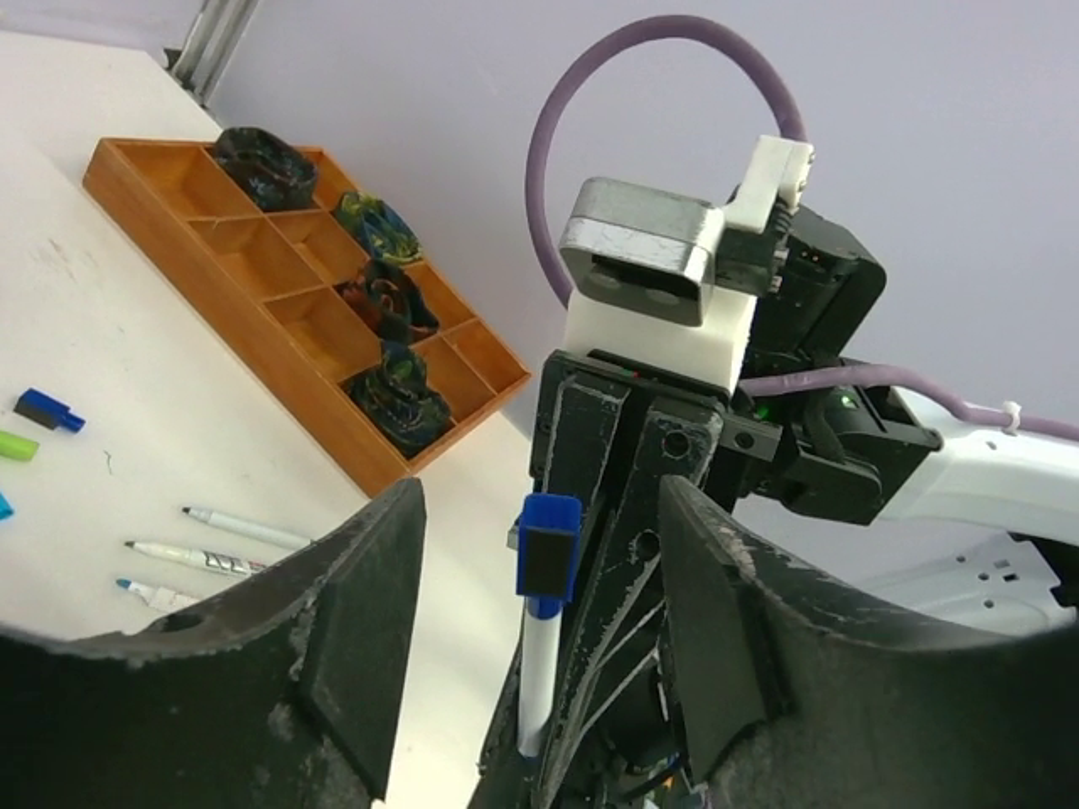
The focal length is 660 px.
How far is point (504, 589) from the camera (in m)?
0.556
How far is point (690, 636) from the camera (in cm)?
11.3
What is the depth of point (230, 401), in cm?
48.2
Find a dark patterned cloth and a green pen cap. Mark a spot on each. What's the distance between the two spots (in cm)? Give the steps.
Dark patterned cloth: at (391, 391), depth: about 51.4 cm
Green pen cap: at (17, 447), depth: about 35.3 cm
Offset across the image: about 16.9 cm
Depth offset = 51.4 - 35.3 = 16.1 cm
Straight-line distance = sqrt(offset across the image^2 + depth offset^2) = sqrt(16.9^2 + 16.1^2) = 23.3 cm
